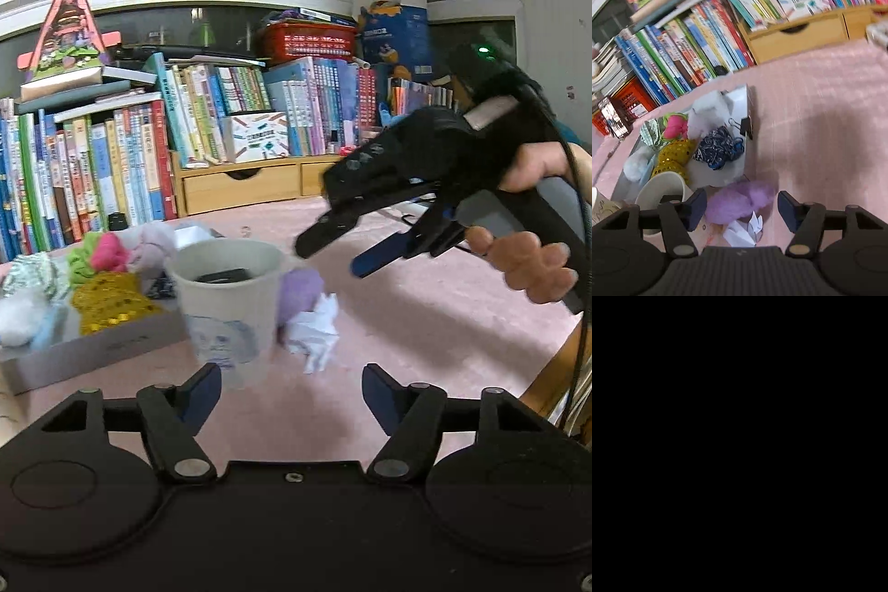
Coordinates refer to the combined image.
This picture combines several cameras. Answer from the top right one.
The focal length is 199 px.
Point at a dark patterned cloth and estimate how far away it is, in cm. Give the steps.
Location: (718, 149)
Edge pixels: (708, 167), (730, 134)
Size in pixels = √((730 − 708)² + (167 − 134)²) = 40 px
Actual size ≈ 6.2 cm
Distance from the camera = focal length × actual size / size in pixels = 199 × 6.2 / 40 = 30.8 cm
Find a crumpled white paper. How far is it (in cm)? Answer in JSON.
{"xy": [744, 228], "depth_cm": 19.2}
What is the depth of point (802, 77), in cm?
37.0
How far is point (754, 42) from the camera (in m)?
0.448
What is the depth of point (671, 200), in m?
0.201
